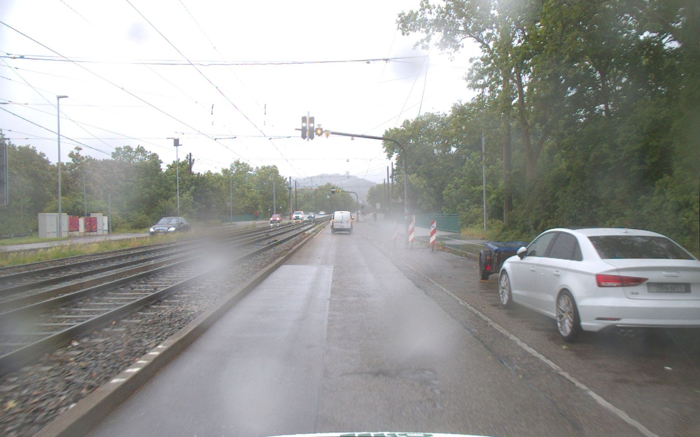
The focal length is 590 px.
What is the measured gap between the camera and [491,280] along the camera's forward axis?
13758 millimetres

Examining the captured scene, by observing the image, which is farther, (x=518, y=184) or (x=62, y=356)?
(x=518, y=184)

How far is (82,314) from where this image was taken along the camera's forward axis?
9.33m

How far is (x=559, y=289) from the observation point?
25.5ft

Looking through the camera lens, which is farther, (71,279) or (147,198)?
(147,198)

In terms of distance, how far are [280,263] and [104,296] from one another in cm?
663

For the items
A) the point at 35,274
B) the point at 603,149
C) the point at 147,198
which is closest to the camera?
the point at 35,274

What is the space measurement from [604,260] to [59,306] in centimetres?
843

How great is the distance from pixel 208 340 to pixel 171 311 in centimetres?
208

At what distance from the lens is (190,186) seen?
243ft

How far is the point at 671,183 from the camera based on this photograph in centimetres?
1555

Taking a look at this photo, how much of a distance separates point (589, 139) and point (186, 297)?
14.4m

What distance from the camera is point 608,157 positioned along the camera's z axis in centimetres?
1829

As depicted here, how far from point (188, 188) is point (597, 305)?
71246 mm

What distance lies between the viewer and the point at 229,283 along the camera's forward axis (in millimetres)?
12345

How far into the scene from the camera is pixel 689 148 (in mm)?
14647

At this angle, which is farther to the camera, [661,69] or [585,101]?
[585,101]

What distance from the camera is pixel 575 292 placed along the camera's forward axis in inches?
288

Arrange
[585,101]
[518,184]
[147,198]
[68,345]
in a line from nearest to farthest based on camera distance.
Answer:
[68,345]
[585,101]
[518,184]
[147,198]

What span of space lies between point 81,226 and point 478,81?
104 feet

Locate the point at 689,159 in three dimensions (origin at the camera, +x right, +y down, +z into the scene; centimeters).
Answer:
(823, -130, 1450)

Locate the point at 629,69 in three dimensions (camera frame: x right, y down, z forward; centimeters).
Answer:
(885, -447, 1901)

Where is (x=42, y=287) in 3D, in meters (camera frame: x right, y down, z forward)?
(-6.67, 1.48, 12.53)
